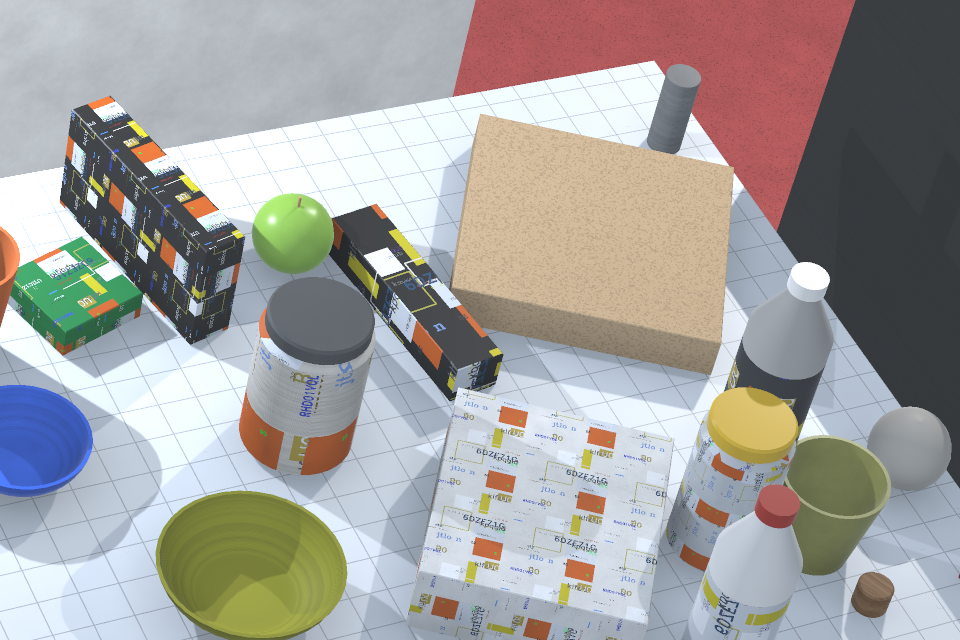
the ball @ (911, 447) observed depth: 9 ft
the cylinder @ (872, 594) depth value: 8 ft
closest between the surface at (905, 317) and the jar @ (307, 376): the jar @ (307, 376)
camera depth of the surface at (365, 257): 9 ft
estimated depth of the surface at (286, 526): 8 ft
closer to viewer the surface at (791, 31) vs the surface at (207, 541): the surface at (207, 541)
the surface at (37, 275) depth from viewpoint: 9 ft
